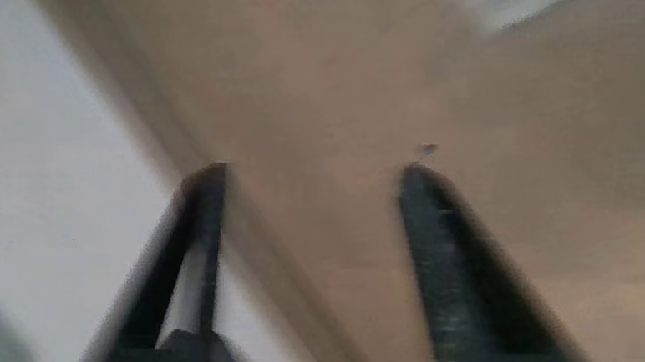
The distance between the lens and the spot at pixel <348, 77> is 0.431 m.
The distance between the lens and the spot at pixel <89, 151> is 0.604 m.
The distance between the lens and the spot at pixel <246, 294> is 0.642 m.
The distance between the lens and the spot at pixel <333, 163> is 0.502 m.
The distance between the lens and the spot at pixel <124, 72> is 0.626 m.
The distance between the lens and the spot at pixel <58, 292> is 0.553 m.
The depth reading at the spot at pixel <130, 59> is 0.627 m.
